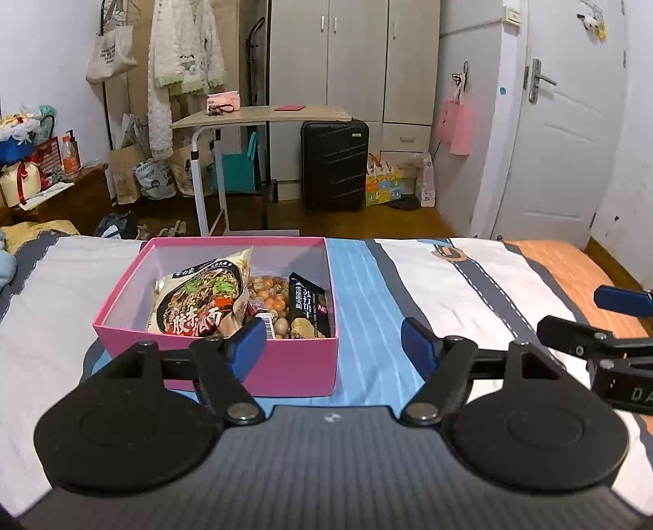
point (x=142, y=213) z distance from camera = 155 centimeters.
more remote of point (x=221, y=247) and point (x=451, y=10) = Point (x=451, y=10).
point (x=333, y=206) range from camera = 172 centimeters.
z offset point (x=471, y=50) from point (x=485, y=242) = 54 centimeters.
